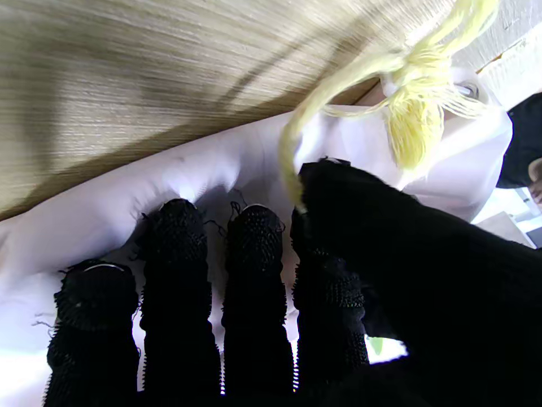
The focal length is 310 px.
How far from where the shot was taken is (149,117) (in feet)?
0.277

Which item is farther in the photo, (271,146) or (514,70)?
(514,70)

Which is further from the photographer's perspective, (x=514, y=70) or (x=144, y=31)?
(x=514, y=70)

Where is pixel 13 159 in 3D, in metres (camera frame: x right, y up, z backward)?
(-0.062, 0.011, -0.069)

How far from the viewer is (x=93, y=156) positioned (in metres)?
0.085

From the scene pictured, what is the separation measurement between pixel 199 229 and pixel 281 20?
0.202ft

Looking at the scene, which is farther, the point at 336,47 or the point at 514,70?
the point at 514,70

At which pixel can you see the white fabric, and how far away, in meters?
(116, 214), 0.084 meters

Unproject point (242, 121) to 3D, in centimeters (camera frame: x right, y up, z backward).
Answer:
(-1.1, 3.1, -11.5)

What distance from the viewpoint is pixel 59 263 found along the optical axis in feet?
0.265

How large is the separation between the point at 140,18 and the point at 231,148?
2.06 inches

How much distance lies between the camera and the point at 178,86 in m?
0.081

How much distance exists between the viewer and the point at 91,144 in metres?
0.080

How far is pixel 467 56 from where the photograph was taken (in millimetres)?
195

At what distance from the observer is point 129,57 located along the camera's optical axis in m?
0.065

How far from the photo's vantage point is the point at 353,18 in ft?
0.324

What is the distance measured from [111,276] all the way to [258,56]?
74 millimetres

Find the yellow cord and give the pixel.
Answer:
(410, 108)
